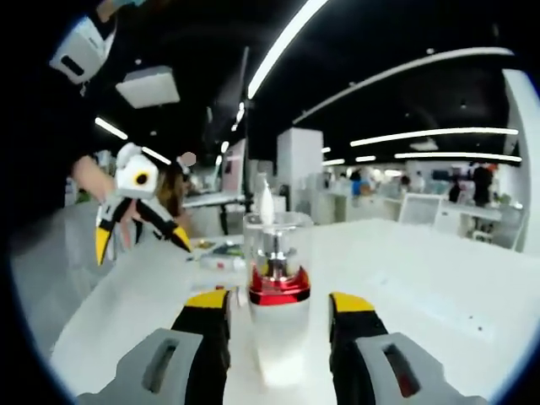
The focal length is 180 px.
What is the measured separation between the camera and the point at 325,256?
447 mm

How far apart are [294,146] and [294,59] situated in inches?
107.14

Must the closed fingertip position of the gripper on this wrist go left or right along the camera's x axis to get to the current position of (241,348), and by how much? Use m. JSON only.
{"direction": "left", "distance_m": 0.058}

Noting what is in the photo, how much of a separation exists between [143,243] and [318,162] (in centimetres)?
490.0

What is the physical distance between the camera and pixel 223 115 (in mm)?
728

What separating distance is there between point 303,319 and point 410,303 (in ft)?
0.812

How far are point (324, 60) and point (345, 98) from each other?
1376 millimetres

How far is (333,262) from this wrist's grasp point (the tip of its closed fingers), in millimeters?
313

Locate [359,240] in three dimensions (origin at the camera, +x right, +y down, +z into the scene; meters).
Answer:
(0.269, 0.101, 0.574)

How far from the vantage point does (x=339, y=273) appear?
35.3cm

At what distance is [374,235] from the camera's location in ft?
2.013

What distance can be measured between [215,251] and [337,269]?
1.084ft

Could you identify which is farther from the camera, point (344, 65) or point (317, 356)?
point (344, 65)

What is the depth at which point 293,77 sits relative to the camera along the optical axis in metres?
2.556

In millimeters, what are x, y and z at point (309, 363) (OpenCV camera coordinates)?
(30, 166, 141)

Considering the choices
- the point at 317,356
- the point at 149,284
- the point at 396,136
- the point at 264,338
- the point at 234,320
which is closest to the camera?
the point at 264,338

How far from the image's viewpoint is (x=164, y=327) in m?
0.169

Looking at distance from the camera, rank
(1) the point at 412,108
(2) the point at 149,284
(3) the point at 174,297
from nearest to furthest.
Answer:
(3) the point at 174,297 < (2) the point at 149,284 < (1) the point at 412,108

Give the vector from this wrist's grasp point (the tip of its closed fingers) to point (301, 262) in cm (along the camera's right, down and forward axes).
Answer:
(0.1, -2.5, -2.7)

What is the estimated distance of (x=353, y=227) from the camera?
0.751 metres

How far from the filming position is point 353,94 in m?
2.888

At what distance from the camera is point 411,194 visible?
1.216 meters

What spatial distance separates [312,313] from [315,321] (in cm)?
2.0

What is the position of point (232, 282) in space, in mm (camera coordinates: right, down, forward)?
(-96, 141, 324)

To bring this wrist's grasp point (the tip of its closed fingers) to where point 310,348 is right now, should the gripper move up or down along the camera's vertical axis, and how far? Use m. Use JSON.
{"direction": "down", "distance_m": 0.107}

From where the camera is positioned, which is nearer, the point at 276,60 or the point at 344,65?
the point at 276,60
